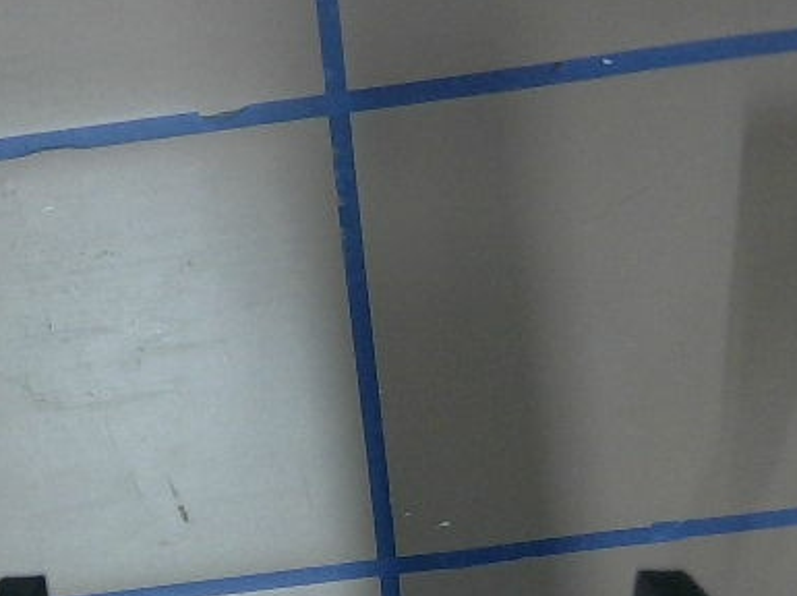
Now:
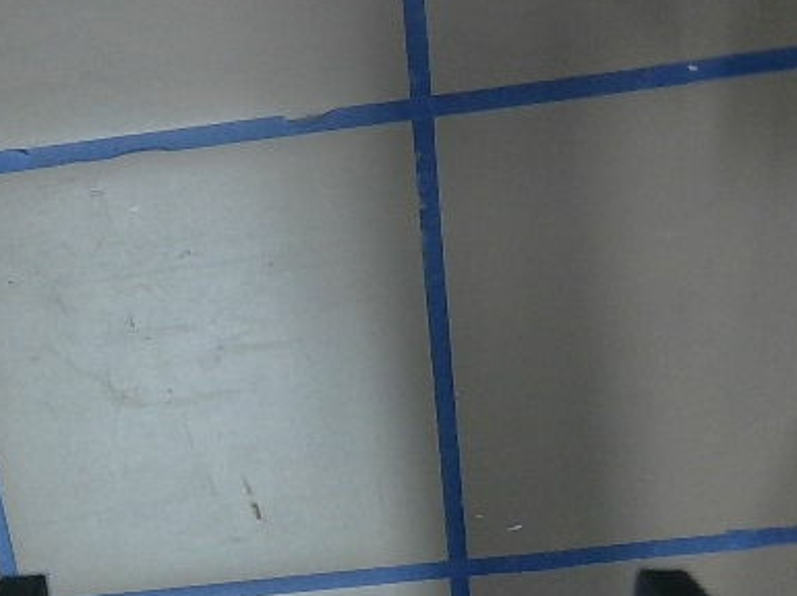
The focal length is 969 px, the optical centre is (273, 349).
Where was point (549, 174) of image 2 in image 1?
[469, 169]
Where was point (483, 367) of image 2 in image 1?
[407, 364]
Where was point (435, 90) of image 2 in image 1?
[351, 85]
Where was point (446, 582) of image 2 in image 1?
[376, 580]
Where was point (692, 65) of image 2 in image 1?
[607, 58]
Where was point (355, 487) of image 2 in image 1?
[281, 487]
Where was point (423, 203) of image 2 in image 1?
[342, 200]
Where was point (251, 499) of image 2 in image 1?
[177, 502]
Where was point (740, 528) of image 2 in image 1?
[666, 520]
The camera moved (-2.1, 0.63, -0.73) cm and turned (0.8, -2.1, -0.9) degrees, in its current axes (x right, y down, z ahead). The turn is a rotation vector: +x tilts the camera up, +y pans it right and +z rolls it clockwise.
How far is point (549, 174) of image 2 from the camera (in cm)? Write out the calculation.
Match in image 1: (469, 169)
Lens distortion: small
Without the rotation = (469, 169) rotated by (-0.8, 2.1, 0.9) degrees = (508, 185)
Shift in x = 508 - 549 = -41 px
Pixels from centre = 508 - 273 = 235 px
Depth = (focal length * move right - pixels from centre * move ahead) / shift = (969 * (-2.1) - 235 * (-0.73)) / (-41) = (-2034.9 - (-171.55)) / (-41) = -1863.35 / (-41) = 45.4 cm
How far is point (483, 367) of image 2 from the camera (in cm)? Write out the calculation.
Match in image 1: (407, 364)
Lens distortion: small
Without the rotation = (407, 364) rotated by (-0.8, 2.1, 0.9) degrees = (443, 380)
Shift in x = 443 - 483 = -40 px
Pixels from centre = 443 - 273 = 170 px
Depth = (focal length * move right - pixels from centre * move ahead) / shift = (969 * (-2.1) - 170 * (-0.73)) / (-40) = (-2034.9 - (-124.1)) / (-40) = -1910.8 / (-40) = 47.8 cm
